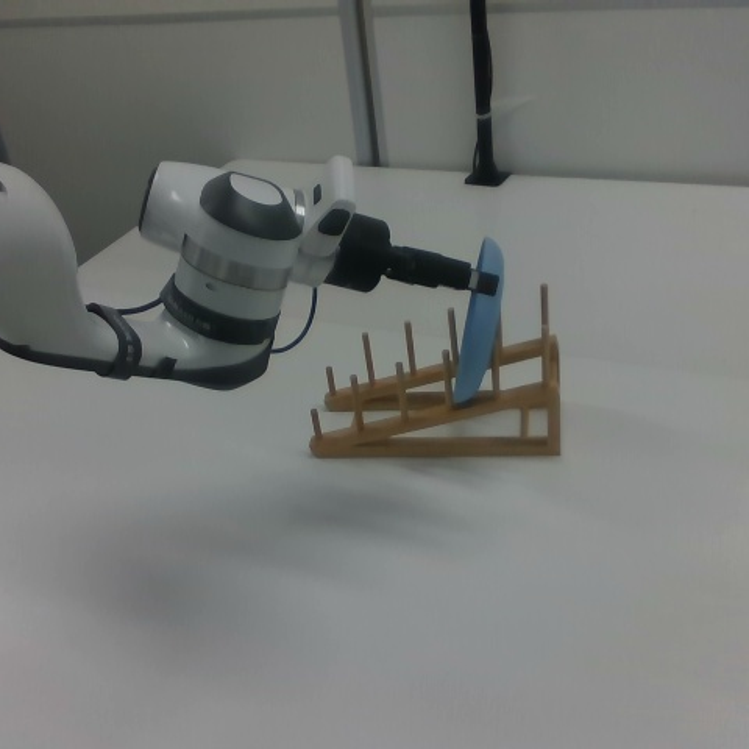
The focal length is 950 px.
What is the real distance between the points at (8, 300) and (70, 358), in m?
0.10
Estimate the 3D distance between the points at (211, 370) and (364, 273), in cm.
19.3
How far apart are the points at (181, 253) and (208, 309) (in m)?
0.06
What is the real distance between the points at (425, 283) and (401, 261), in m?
0.04
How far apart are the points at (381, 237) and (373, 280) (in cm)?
4.1
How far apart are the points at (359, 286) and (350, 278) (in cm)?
1.6
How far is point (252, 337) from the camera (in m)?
0.81
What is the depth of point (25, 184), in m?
0.62
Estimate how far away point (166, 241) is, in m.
0.85
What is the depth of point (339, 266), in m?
0.91
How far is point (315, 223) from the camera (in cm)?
86.2
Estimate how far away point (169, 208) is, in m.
0.82
